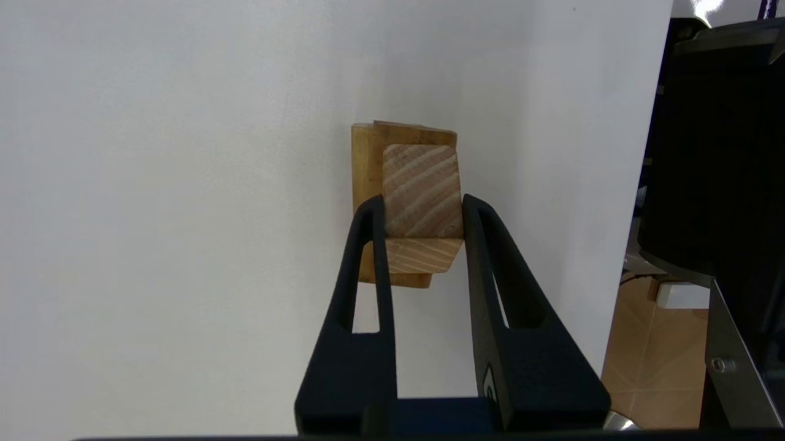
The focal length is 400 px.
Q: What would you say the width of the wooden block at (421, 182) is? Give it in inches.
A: 1.0 in
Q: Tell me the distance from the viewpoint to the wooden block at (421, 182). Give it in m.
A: 0.123 m
